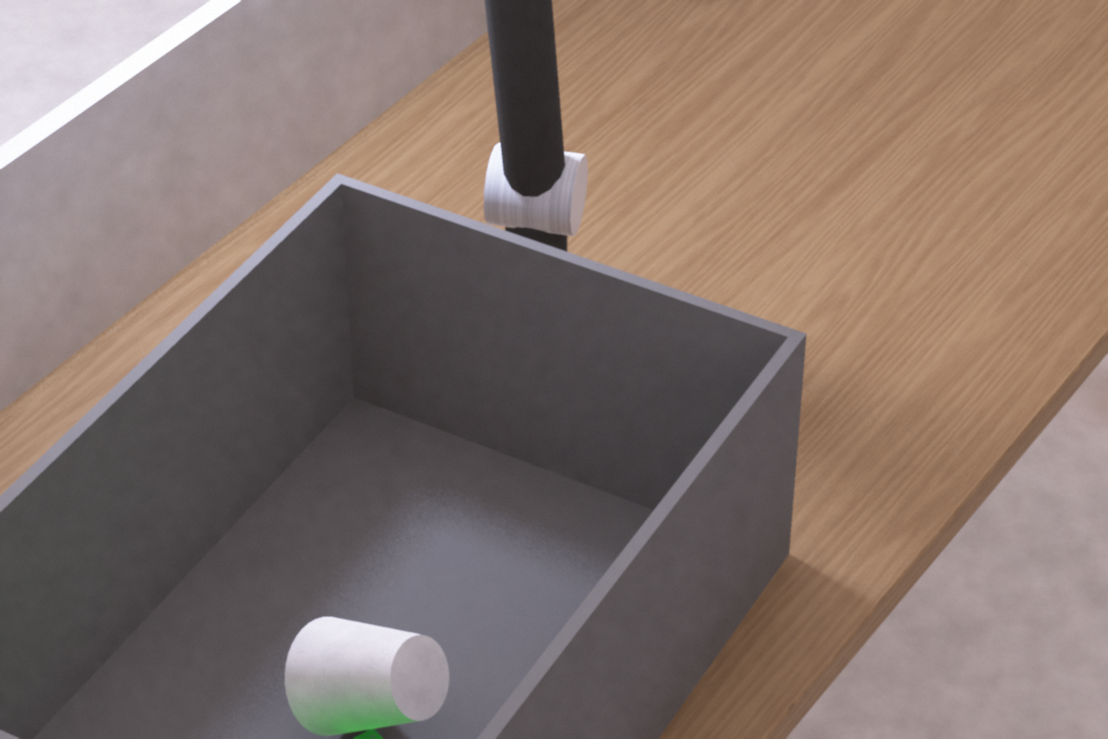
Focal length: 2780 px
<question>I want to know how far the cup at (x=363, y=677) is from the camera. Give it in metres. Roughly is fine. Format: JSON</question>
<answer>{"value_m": 1.9}</answer>
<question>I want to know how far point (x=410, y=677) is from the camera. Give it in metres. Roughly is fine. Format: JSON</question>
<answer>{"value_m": 1.9}</answer>
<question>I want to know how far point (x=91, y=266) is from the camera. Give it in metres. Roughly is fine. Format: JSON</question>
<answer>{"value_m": 2.3}</answer>
